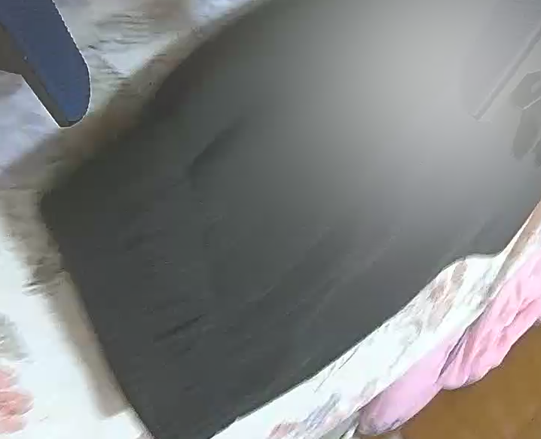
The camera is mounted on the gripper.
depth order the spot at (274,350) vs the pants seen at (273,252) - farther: the spot at (274,350)
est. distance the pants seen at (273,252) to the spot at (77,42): 12.1 cm
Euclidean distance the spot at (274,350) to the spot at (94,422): 11.8 cm
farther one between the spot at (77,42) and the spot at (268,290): the spot at (268,290)
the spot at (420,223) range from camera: 29.8 cm
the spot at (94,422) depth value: 24.4 cm
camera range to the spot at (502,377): 173.9 cm
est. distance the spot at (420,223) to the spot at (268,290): 13.3 cm
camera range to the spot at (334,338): 29.4 cm
